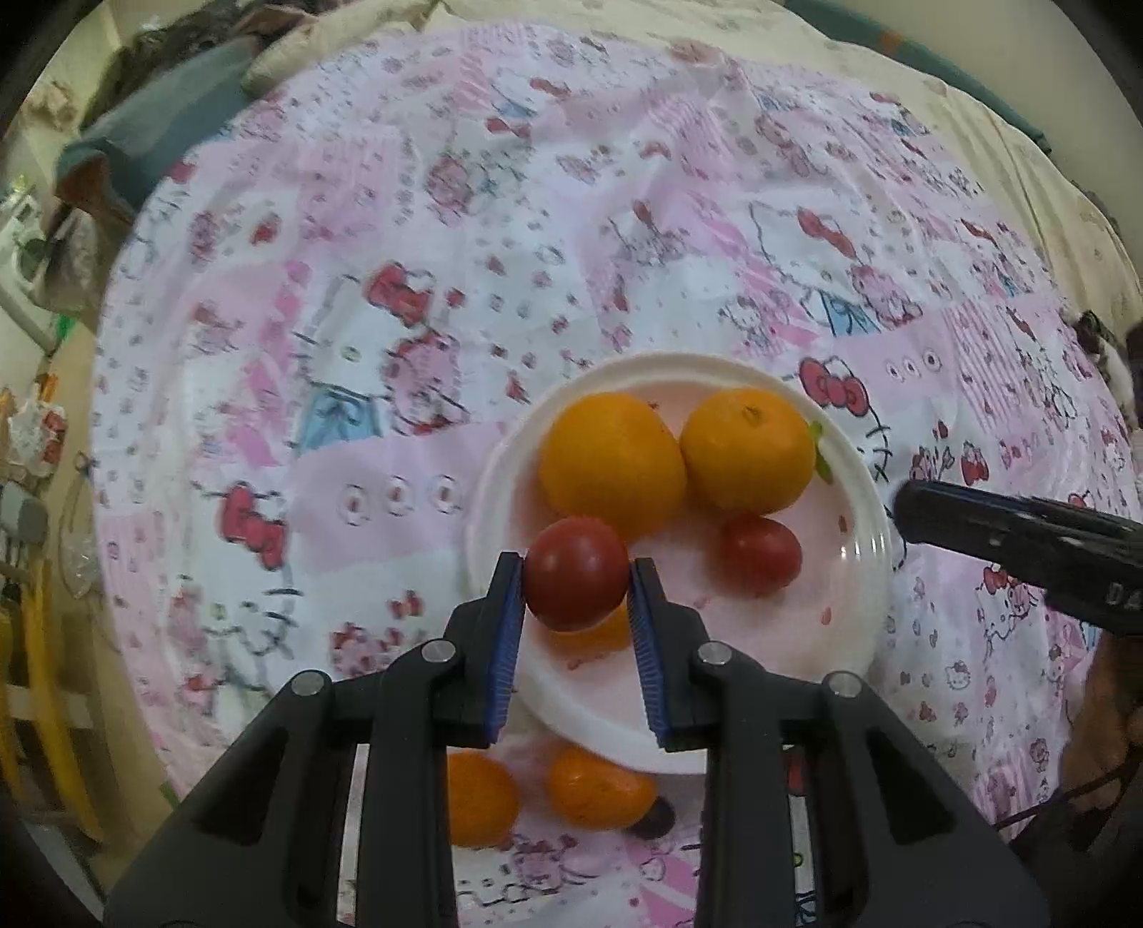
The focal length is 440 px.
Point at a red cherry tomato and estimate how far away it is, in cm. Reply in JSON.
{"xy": [577, 562], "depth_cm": 10.8}
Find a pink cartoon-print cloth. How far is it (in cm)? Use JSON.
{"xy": [434, 227], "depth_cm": 27.5}
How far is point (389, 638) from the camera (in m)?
0.168
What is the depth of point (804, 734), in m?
0.061
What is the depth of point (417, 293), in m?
0.237
